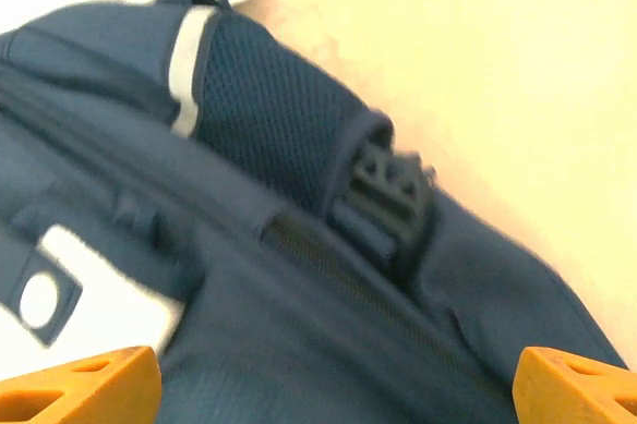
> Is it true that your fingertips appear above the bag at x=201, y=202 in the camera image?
no
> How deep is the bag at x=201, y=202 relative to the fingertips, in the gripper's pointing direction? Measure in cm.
approx. 6.4 centimeters
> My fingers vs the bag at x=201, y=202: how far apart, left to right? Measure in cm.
4.7 centimeters to the left
